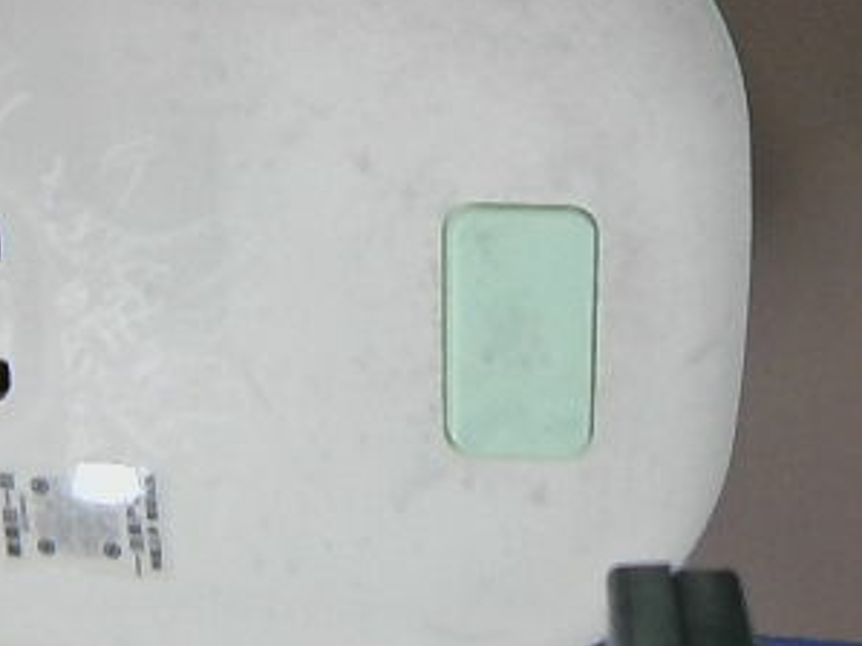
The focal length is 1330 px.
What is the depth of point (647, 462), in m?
0.23
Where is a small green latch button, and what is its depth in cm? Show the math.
Position in the image: (520, 266)
Edge pixels: (520, 206), (520, 457)
Size in pixels = 457 − 206 = 251 px
Real size ≈ 4.5 cm
Distance = focal length × real size / size in pixels = 1330 × 4.5 / 251 = 23.8 cm
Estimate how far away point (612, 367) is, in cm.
22.8
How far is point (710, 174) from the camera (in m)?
0.23
